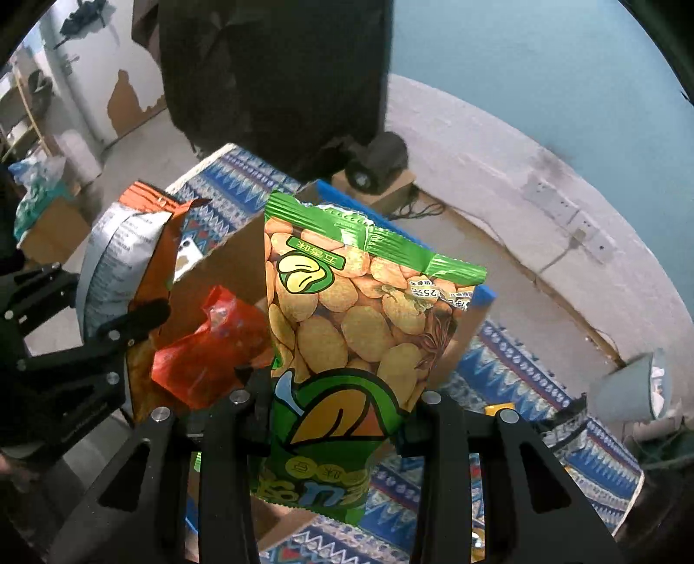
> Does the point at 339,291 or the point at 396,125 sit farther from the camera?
The point at 396,125.
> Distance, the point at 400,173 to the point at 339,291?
876 mm.
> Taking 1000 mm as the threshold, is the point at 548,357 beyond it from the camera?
No.
